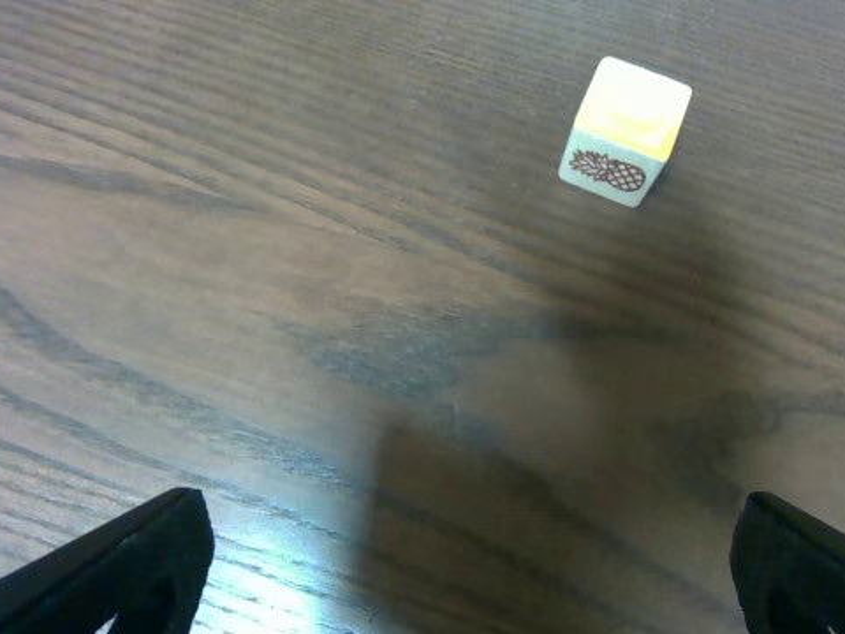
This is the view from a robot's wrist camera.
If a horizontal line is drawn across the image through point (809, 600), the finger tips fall above it.
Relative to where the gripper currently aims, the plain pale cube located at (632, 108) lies 5 cm to the right and 5 cm up.
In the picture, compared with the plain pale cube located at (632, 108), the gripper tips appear lower.
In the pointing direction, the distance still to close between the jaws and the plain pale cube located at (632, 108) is 11 cm.
